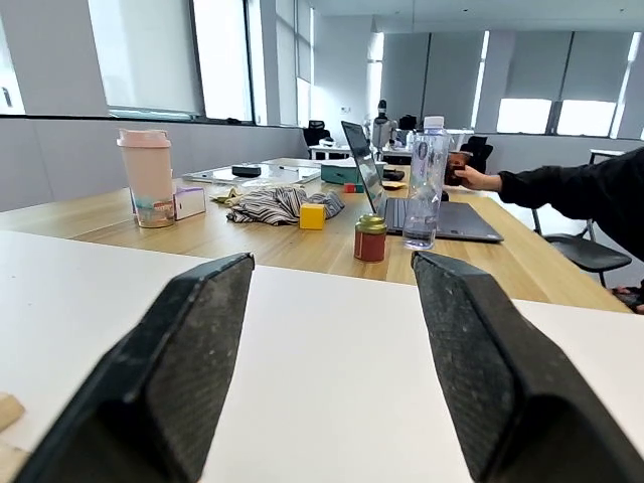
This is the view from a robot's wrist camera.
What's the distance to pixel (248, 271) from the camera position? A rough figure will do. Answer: 10 cm.
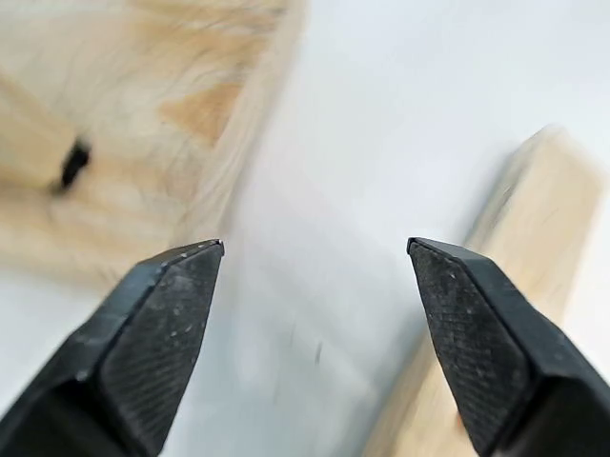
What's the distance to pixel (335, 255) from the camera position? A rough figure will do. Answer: 13 cm.
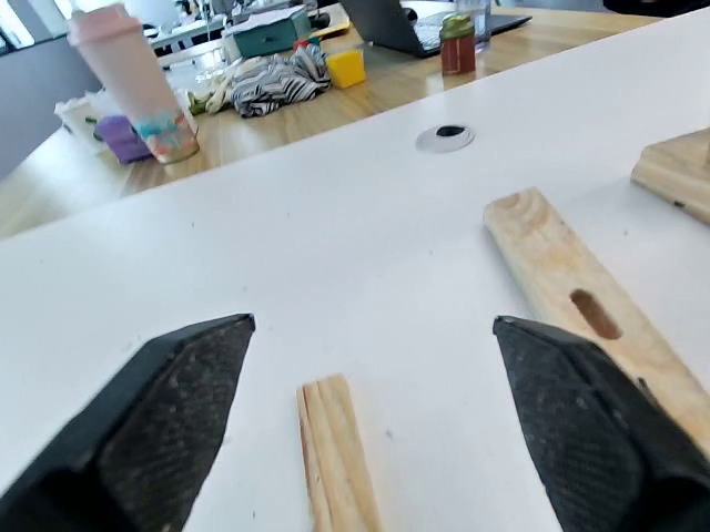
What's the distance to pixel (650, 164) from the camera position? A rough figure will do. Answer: 22 cm.
